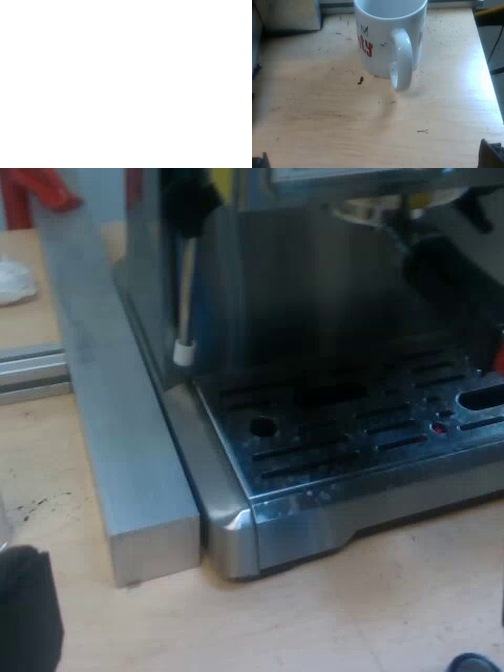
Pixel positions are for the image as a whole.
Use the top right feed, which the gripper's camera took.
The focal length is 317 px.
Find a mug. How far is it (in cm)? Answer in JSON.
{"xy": [377, 46], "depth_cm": 36.7}
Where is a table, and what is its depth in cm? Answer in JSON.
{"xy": [354, 135], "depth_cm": 36.7}
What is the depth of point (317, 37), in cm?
46.5
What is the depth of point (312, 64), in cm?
43.6
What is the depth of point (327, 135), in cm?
36.9
